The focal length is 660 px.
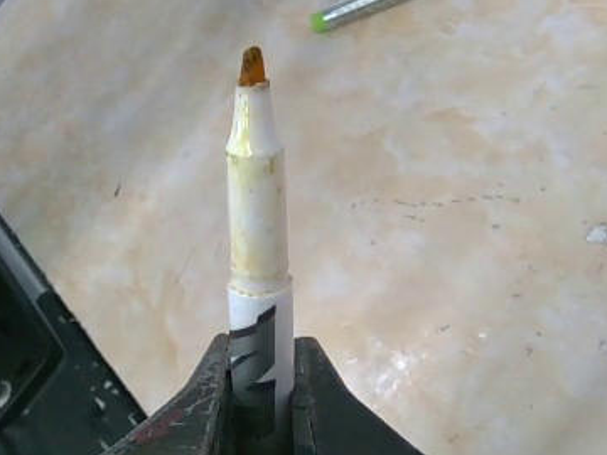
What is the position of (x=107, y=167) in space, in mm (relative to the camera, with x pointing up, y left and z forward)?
(34, 112, 377)

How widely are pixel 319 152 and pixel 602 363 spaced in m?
0.15

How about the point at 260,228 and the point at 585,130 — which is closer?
the point at 260,228

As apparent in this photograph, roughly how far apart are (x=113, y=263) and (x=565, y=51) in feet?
0.76

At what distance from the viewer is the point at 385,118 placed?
0.958 ft

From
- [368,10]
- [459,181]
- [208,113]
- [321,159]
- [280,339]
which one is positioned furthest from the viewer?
[208,113]

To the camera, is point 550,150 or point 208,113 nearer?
point 550,150

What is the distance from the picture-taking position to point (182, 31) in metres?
0.40

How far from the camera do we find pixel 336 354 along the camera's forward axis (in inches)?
9.90

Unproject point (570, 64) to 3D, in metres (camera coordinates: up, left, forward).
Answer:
(0.062, -0.102, 0.259)

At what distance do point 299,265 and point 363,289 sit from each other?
0.110 ft

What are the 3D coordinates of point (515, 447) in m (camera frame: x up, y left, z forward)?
(-0.069, -0.067, 0.205)

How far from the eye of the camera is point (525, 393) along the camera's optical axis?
21.1 cm

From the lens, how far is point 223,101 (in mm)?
351

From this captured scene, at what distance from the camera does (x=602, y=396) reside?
200mm

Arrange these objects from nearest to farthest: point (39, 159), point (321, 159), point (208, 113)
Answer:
1. point (321, 159)
2. point (208, 113)
3. point (39, 159)

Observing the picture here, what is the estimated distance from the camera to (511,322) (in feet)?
0.73

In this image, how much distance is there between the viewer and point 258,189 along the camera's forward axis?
102 millimetres

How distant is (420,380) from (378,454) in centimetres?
15.2

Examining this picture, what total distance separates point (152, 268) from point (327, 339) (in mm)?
109

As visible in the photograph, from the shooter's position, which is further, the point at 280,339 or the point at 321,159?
the point at 321,159

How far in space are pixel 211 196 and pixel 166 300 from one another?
0.06 metres

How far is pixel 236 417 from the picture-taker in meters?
0.11
